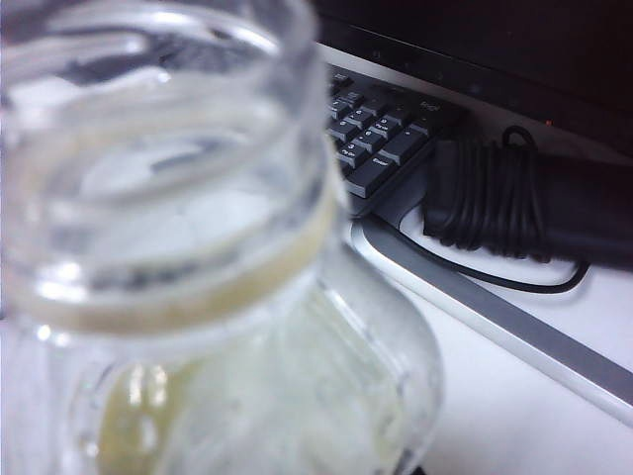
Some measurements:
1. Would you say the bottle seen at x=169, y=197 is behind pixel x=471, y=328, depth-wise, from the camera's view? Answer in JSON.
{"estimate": true}
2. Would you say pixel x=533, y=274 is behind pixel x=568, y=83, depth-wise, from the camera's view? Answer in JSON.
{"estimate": true}
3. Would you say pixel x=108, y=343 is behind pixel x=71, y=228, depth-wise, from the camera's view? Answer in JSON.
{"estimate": false}
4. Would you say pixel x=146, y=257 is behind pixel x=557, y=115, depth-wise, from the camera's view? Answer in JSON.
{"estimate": true}
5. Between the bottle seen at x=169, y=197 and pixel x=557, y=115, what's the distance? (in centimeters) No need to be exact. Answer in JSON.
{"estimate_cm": 20}
